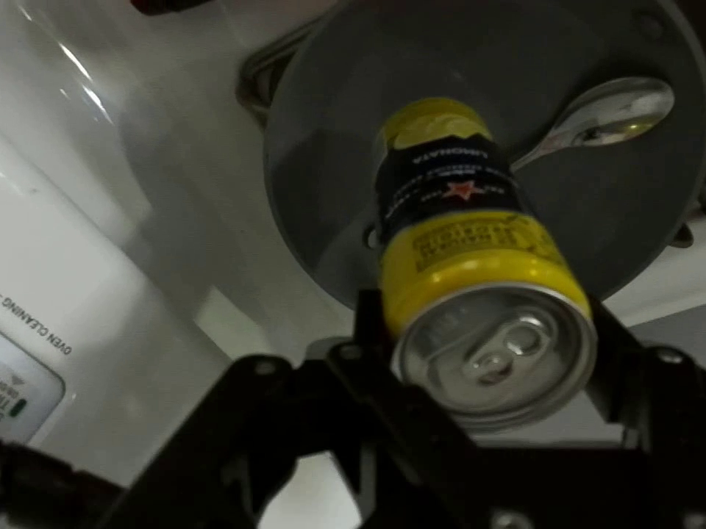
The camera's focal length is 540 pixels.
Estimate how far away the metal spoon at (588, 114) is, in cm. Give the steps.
Real span ≈ 2.8 cm
Endpoints: (583, 93), (597, 146)
Span in pixels = √((597 - 583)² + (146 - 93)²) = 55 px
Depth = focal length × real span / span in pixels = 540 × 2.8 / 55 = 27.5 cm
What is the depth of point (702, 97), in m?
0.231
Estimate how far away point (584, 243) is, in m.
0.303
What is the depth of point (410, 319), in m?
0.136
